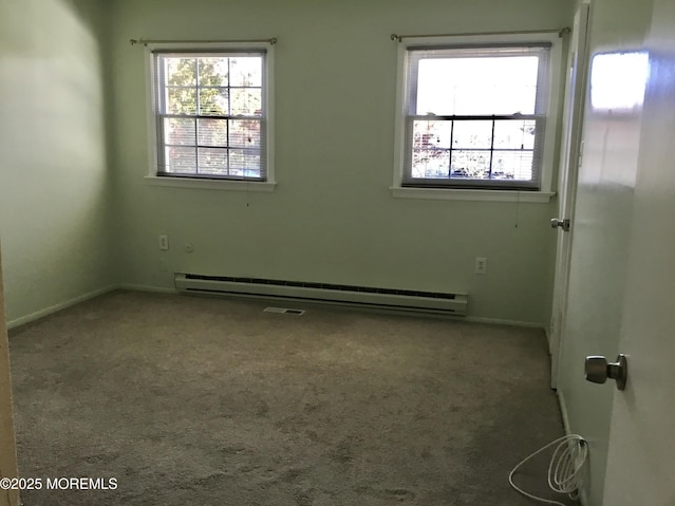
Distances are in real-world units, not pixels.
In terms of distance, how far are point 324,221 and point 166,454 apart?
2392mm

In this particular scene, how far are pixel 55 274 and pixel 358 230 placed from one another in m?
2.22

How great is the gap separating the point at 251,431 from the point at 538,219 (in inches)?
97.8

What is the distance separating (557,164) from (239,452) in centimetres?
277

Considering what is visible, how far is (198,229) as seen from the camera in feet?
15.4

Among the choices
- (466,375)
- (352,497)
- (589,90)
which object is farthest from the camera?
(466,375)

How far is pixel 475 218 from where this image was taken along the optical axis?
412 cm

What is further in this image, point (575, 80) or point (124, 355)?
point (124, 355)

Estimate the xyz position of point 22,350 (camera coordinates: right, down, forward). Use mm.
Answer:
(-1845, 570, 3453)

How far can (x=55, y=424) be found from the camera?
2563mm

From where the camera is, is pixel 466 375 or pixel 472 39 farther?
pixel 472 39

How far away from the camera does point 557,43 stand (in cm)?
379

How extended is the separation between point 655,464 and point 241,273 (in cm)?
409

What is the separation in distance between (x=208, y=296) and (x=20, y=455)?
8.08ft

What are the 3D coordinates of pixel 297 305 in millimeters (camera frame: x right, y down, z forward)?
(-306, 402, 4488)

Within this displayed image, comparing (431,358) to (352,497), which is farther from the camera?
(431,358)

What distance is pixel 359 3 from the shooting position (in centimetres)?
408

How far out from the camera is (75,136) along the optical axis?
14.4 ft

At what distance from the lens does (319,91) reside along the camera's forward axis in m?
4.24

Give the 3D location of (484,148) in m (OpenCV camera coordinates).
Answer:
(1.01, -0.72, 4.05)

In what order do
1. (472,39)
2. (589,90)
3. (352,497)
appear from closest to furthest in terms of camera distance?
(352,497)
(589,90)
(472,39)

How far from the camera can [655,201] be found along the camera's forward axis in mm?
794

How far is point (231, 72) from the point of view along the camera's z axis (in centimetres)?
443
